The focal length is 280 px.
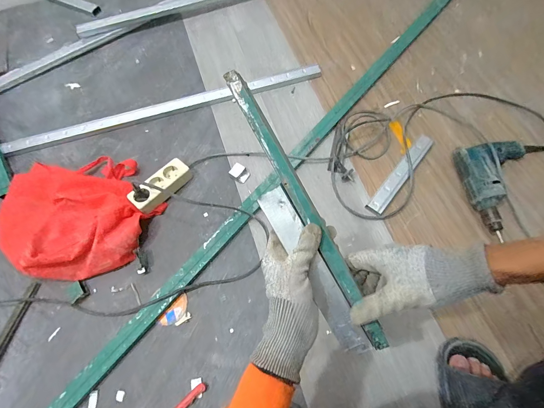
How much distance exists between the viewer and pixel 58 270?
617 mm

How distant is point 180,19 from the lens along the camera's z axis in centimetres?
100.9

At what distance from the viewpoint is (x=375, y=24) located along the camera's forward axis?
970 millimetres

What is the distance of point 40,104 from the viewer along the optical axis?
33.64 inches

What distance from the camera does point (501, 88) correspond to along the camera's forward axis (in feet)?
2.710

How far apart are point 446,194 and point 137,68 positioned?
3.266 feet

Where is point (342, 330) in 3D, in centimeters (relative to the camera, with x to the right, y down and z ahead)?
(9.1, 16.2, 35.8)

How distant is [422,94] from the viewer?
82.1cm

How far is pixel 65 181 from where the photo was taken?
0.670m

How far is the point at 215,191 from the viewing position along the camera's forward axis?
719 millimetres

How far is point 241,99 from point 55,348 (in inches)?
26.45

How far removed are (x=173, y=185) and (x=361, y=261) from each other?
20.32 inches

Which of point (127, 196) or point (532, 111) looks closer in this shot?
point (127, 196)

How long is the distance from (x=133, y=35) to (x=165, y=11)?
149 mm

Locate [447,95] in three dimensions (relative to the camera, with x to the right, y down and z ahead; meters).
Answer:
(0.512, -0.316, 0.813)

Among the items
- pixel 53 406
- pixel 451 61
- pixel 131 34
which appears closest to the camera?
pixel 53 406

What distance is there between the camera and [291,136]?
79.4cm

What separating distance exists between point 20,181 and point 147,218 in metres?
0.294

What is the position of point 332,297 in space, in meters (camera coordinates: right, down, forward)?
(0.078, 0.119, 0.356)

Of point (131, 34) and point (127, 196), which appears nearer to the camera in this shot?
point (127, 196)

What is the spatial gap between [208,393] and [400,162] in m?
0.679

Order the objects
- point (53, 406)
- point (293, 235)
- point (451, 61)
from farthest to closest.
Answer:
point (451, 61)
point (53, 406)
point (293, 235)
